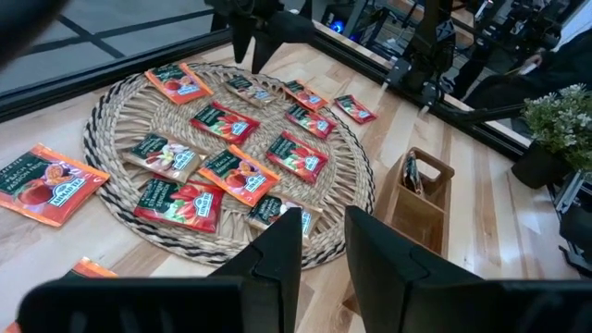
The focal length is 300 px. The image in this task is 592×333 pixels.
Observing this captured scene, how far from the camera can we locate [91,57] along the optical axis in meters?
1.78

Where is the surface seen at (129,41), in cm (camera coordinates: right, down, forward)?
(-116.7, -88.8, 205.6)

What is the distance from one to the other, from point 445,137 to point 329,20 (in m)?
2.23

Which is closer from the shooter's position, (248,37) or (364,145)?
(248,37)

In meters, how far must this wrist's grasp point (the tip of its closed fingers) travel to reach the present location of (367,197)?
0.31

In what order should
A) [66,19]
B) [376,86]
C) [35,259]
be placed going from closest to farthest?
[35,259] < [376,86] < [66,19]

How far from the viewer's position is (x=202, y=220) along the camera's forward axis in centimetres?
28.7

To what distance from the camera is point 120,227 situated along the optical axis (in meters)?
0.27

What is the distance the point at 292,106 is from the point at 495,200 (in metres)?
0.40

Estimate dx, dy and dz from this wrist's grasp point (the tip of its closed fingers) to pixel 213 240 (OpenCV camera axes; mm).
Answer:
(-90, 49, 175)

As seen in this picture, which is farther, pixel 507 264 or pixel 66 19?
pixel 66 19

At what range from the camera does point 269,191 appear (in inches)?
13.76

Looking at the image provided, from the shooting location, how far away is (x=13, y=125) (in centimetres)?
29.9

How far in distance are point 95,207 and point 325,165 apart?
0.27 m

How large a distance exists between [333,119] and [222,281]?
49.6 centimetres

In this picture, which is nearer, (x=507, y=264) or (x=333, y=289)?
(x=333, y=289)

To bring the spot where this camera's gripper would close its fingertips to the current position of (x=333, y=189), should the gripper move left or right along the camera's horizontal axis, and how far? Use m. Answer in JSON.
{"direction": "right", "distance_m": 0.037}

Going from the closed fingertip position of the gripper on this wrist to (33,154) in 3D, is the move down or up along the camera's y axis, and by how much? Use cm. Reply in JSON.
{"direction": "up", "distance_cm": 3.4}

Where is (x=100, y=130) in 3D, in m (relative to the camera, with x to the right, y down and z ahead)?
(-0.218, -0.043, 0.329)

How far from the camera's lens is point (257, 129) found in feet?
1.39

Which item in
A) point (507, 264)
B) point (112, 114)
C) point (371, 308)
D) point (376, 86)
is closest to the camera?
point (371, 308)

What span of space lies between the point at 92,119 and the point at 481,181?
0.62 m

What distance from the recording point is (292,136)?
430mm

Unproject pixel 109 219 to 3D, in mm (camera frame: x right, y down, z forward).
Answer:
(-169, 45, 267)

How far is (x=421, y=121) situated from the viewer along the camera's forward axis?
0.65 metres

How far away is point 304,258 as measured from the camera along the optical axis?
30.8 cm

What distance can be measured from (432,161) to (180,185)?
333 millimetres
